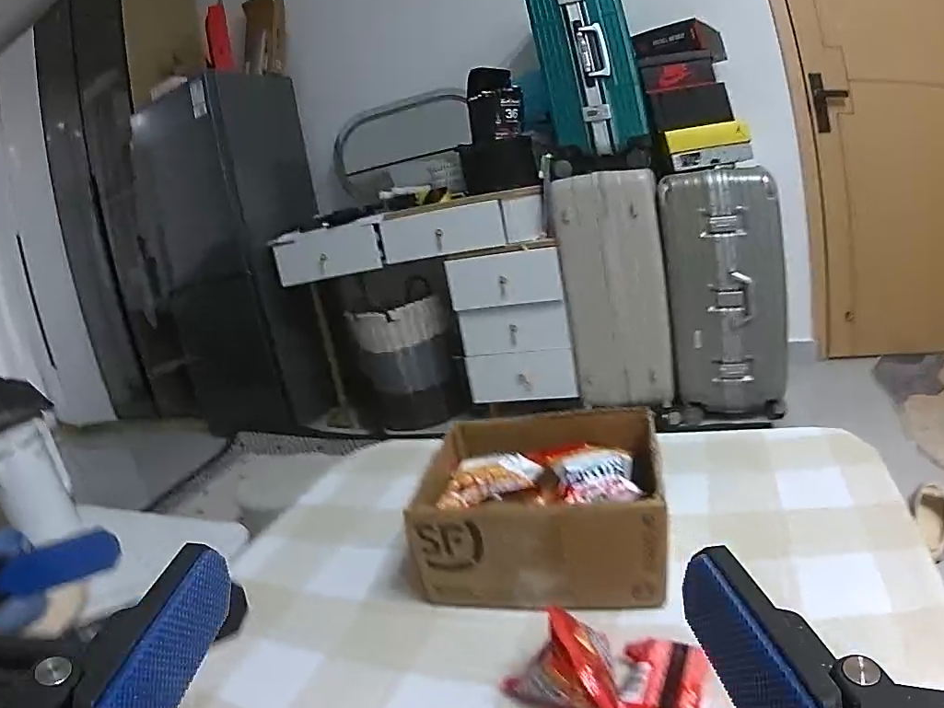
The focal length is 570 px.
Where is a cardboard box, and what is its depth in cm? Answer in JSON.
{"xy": [499, 553], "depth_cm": 47.6}
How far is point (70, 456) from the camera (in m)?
2.97
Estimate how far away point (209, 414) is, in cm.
271.0
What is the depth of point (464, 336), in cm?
209.7
